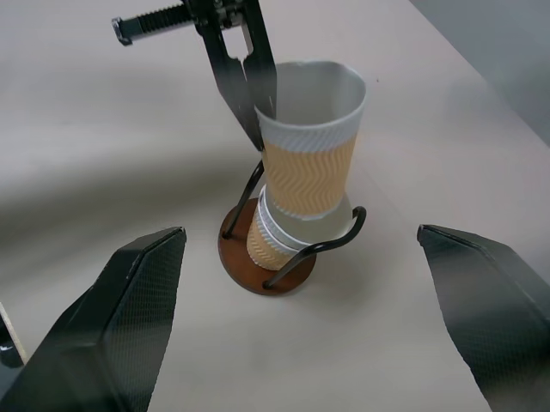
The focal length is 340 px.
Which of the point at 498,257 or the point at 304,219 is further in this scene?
the point at 304,219

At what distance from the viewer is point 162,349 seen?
0.084 meters

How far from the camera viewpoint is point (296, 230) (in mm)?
244

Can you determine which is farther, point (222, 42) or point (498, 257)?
point (222, 42)

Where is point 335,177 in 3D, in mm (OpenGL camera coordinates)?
(40, 19, -212)

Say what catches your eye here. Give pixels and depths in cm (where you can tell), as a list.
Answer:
- wire cup holder (237, 265)
- nested cups (273, 236): 26.0 cm
- top paper cup (312, 136): 18.2 cm

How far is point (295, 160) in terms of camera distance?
0.644ft

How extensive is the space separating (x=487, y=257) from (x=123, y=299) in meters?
0.076

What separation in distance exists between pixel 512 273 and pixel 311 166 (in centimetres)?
13.8

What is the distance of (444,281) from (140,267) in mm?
76

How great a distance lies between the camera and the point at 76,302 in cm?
6.4

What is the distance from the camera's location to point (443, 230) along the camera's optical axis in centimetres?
9.4

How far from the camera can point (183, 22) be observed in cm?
17.7

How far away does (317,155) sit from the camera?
193mm

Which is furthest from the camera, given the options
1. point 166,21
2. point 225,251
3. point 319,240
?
point 225,251

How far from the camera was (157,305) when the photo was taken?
8.0 cm

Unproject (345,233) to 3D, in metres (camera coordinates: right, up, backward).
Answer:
(0.055, -0.019, -0.255)

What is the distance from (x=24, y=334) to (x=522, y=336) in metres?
0.353
